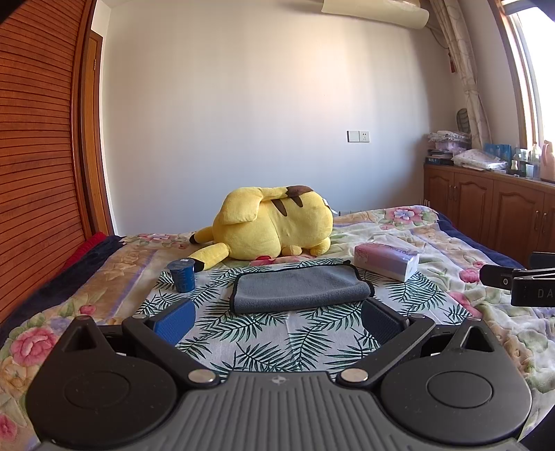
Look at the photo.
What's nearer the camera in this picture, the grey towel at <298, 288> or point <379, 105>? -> The grey towel at <298, 288>.
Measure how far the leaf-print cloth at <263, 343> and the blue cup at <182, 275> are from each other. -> Roughly 26.7 cm.
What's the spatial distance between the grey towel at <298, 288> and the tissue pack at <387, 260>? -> Roughly 22.4 cm.
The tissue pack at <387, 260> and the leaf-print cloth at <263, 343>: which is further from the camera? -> The tissue pack.
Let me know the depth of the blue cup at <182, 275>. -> Roughly 56.0 cm.
